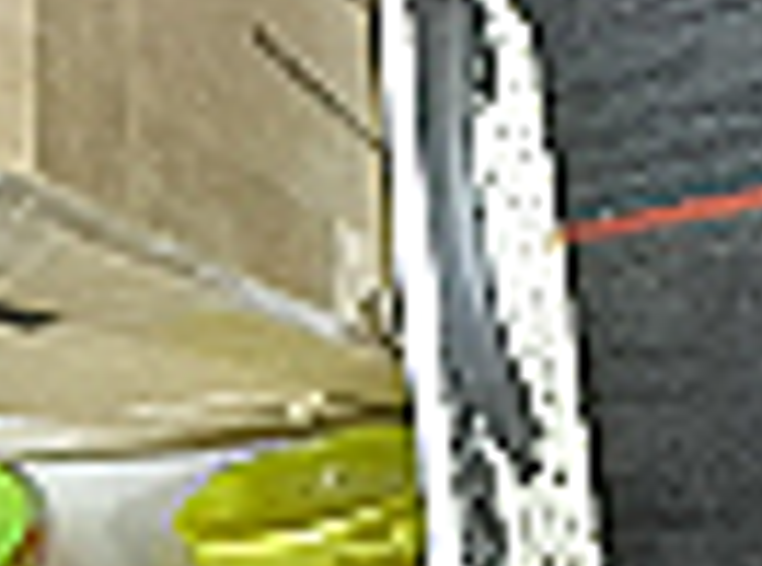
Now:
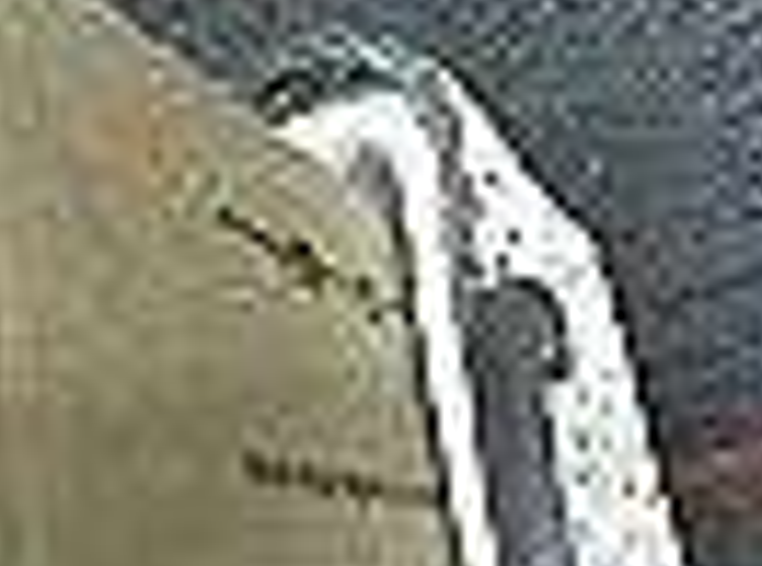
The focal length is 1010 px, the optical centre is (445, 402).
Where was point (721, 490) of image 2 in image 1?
[609, 248]
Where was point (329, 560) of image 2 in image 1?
[290, 135]
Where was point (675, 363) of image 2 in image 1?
[586, 143]
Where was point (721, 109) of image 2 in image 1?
out of view
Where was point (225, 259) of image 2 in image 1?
out of view
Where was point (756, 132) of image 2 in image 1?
out of view
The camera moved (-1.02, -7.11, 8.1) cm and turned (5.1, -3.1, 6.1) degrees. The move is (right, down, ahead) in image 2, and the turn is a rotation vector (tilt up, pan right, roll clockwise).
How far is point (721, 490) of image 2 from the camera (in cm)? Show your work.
Match in image 1: (609, 248)
Lens distortion: small
Without the rotation = (609, 248) rotated by (-5.1, 3.1, -6.1) degrees = (651, 318)
Parallax in y = 318 − 490 = -172 px
Pixels from centre = 318 − 402 = -84 px
Depth = (focal length × move down − pixels from centre × move ahead) ÷ parallax = (1010 × (-7.11) − (-84) × 8.1) ÷ (-172) = (-7181.1 − (-680.4)) ÷ (-172) = -6500.7 ÷ (-172) = 37.8 cm
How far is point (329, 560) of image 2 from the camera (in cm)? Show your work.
Match in image 1: (290, 135)
Lens distortion: small
Without the rotation = (290, 135) rotated by (-5.1, 3.1, -6.1) degrees = (326, 245)
Parallax in y = 245 − 560 = -315 px
Pixels from centre = 245 − 402 = -157 px
Depth = (focal length × move down − pixels from centre × move ahead) ÷ parallax = (1010 × (-7.11) − (-157) × 8.1) ÷ (-315) = (-7181.1 − (-1271.7)) ÷ (-315) = -5909.4 ÷ (-315) = 18.8 cm
